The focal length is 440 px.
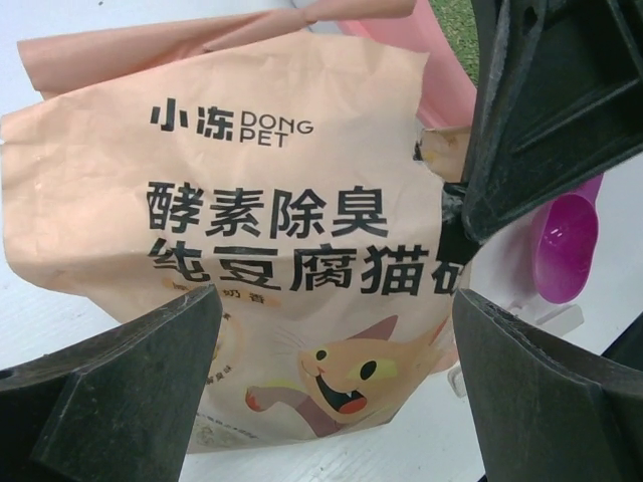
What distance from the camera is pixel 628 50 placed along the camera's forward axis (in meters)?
0.144

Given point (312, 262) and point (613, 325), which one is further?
point (613, 325)

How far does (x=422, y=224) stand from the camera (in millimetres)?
175

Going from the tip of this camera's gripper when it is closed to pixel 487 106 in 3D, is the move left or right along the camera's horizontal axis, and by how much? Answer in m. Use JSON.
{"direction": "right", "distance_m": 0.060}

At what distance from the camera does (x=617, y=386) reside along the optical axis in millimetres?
64

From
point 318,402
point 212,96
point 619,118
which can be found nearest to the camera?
point 619,118

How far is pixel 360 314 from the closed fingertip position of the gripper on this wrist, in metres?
0.052

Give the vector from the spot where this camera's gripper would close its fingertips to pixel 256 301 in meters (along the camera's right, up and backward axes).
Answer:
(-0.034, -0.008, -0.043)

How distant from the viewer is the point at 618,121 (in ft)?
0.518

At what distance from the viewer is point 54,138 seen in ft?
0.581

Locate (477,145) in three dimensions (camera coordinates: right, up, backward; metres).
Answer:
(0.063, 0.039, -0.171)

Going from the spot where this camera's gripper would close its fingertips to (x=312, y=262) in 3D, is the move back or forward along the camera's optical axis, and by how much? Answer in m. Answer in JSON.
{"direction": "forward", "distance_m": 0.031}

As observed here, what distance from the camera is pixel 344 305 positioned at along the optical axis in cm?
19.5

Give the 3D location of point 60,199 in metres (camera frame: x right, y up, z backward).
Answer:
(-0.102, 0.016, -0.178)

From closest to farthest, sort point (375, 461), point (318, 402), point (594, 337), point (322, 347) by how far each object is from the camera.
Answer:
point (322, 347)
point (318, 402)
point (375, 461)
point (594, 337)

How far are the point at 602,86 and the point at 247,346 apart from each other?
0.183m

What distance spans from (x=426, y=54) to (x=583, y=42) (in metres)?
0.066

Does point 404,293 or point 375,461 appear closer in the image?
point 404,293

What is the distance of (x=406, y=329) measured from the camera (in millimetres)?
203

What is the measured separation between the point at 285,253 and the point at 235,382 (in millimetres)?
77

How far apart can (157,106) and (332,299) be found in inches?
4.25

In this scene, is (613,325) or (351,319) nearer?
(351,319)

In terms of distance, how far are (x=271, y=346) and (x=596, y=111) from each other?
16.9 cm

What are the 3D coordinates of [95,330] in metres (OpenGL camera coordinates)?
(-0.161, -0.065, -0.321)

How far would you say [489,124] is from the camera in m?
0.164

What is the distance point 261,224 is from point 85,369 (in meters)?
0.107

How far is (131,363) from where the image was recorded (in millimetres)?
94
